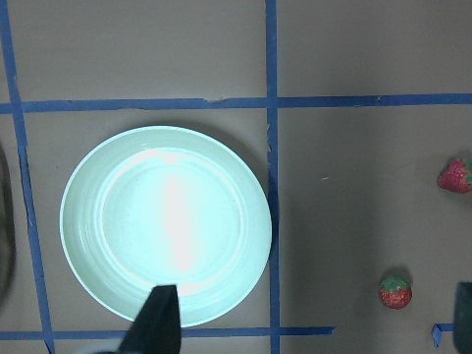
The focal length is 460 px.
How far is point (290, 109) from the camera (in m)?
0.43
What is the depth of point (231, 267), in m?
0.45
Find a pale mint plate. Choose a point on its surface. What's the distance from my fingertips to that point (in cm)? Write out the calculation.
Where the fingertips would meet: at (315, 296), depth ~ 15.9 cm
Pale mint plate: at (162, 206), depth ~ 44.4 cm
Ahead = object depth - fingertip depth = 44.4 - 15.9 = 28.5 cm
Right of the fingertips ~ -12.8 cm
Down from the fingertips ~ -1.8 cm
Distance = sqrt(ahead**2 + right**2 + down**2) = sqrt(28.5**2 + (-12.8)**2 + (-1.8)**2) = 31.3 cm
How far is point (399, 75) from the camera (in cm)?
42.5
